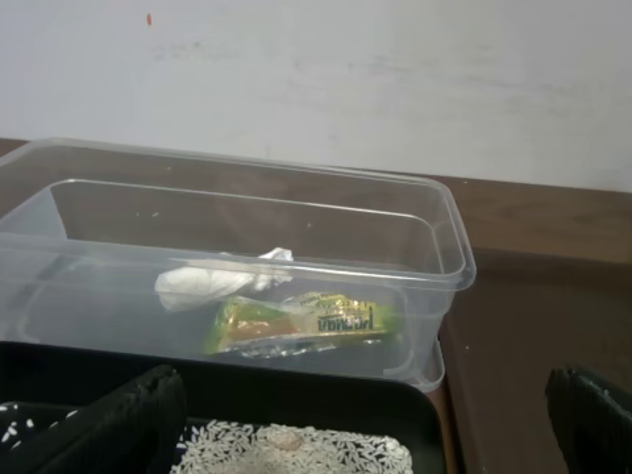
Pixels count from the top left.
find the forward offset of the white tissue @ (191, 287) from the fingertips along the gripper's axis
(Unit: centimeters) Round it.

14 centimeters

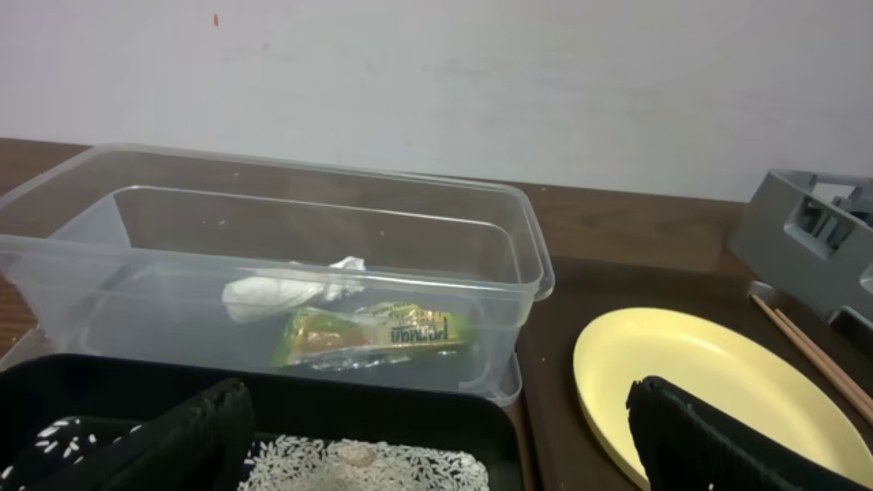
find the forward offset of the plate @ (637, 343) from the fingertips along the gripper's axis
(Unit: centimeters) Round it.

22 centimeters

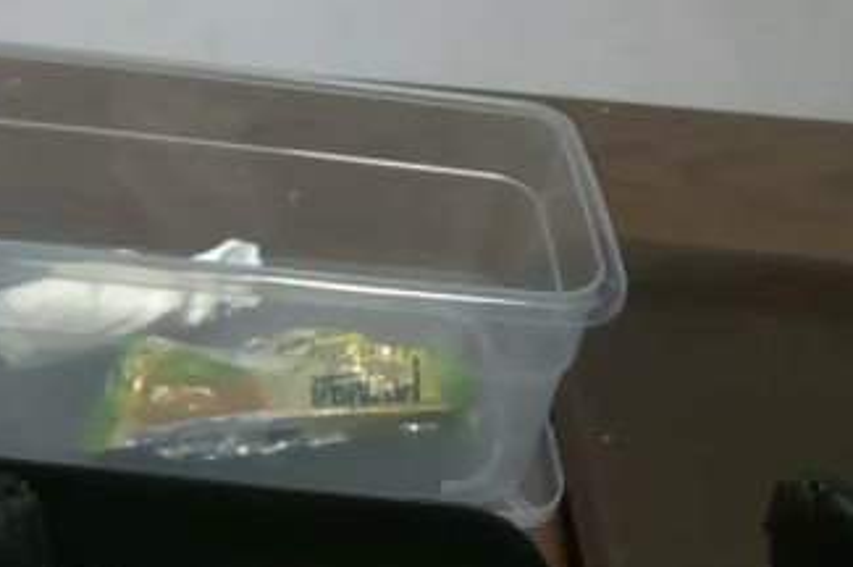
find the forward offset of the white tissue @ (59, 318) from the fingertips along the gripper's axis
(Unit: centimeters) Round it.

14 centimeters

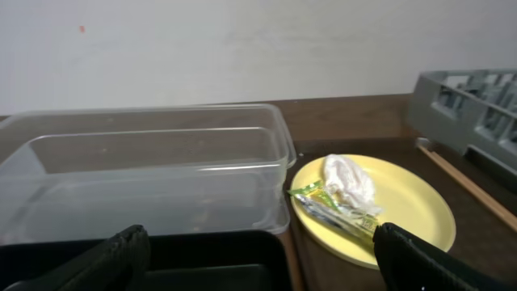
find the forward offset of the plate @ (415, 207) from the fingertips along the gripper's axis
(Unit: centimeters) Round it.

19 centimeters

